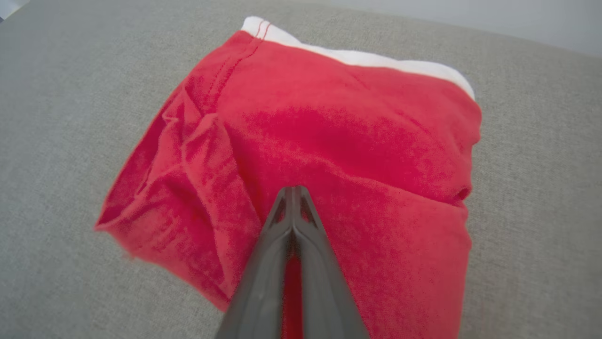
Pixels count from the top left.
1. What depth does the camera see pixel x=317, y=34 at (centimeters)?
20.8
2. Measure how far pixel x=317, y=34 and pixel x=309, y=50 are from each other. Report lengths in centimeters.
9.3
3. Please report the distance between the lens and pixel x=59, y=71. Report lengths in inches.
8.5
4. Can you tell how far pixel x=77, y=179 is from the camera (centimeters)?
16.5
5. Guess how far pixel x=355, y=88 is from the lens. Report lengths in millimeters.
118
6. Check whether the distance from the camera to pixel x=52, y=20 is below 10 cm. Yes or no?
no
